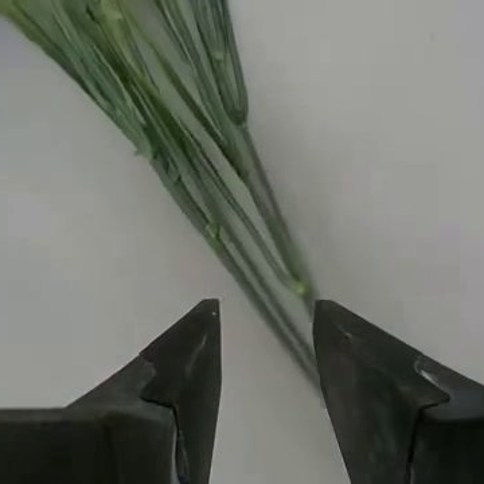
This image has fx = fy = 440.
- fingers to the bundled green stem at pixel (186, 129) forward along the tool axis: 39mm
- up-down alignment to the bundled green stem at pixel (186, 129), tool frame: Up by 44mm
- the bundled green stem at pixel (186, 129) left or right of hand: Left
